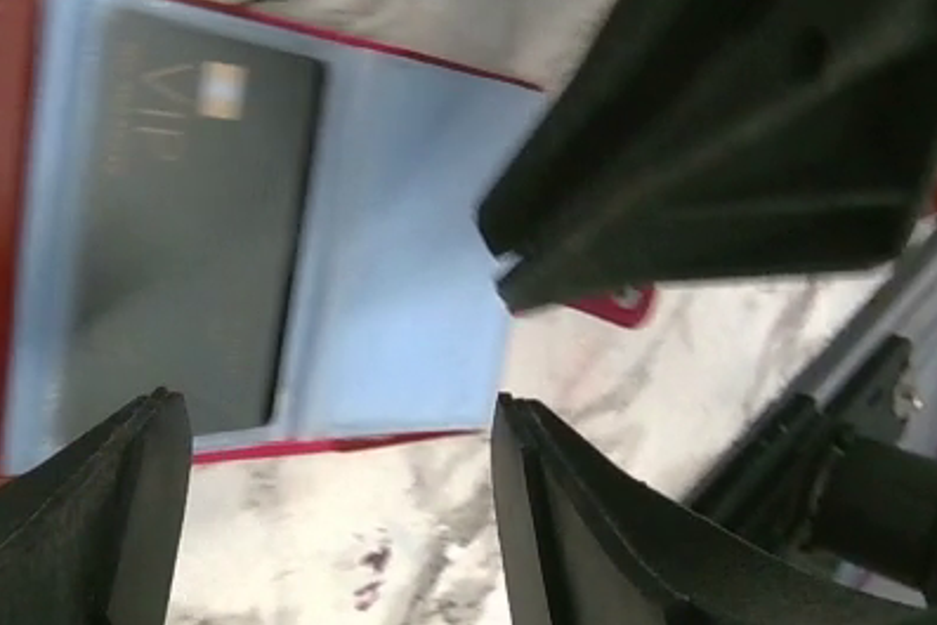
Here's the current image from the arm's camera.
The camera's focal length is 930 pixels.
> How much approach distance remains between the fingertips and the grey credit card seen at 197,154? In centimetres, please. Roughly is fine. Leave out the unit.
6
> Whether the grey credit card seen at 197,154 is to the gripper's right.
no
